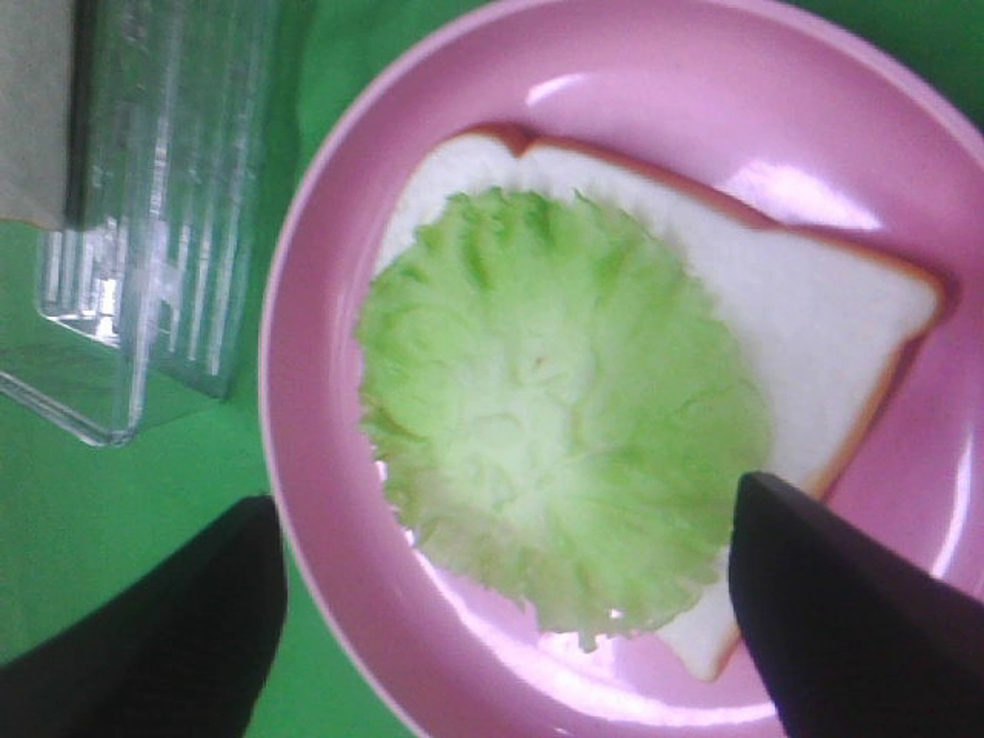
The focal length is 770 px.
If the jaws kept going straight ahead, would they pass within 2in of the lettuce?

Yes.

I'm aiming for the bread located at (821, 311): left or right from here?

Right.

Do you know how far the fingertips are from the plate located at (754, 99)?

4.6in.

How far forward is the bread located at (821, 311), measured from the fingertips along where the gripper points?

1.9in.

